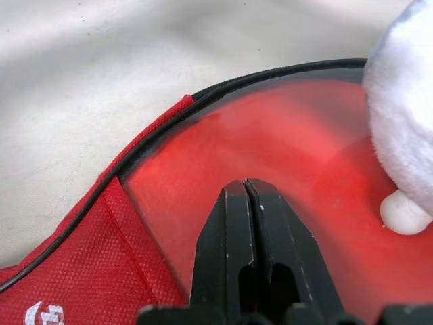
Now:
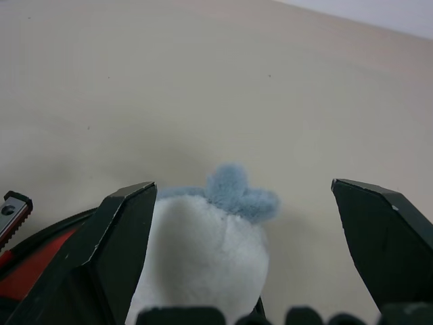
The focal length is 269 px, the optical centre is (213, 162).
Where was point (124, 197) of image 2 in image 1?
on the gripper
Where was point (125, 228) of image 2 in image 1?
on the gripper
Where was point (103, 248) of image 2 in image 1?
on the gripper
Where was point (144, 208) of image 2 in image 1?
on the gripper
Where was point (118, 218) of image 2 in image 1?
on the gripper
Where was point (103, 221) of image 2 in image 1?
on the gripper
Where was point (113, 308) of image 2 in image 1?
on the gripper
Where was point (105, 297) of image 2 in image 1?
on the gripper
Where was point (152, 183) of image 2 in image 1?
on the gripper
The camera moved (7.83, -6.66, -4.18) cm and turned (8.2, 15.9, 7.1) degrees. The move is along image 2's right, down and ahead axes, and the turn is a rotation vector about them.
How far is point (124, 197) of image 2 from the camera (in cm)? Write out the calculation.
Same point in image 1: it moves with the camera, so can't triangulate
Depth by eye ≈ 7.7 cm
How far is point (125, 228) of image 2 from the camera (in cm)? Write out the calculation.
Same point in image 1: it moves with the camera, so can't triangulate
Depth by eye ≈ 7.2 cm
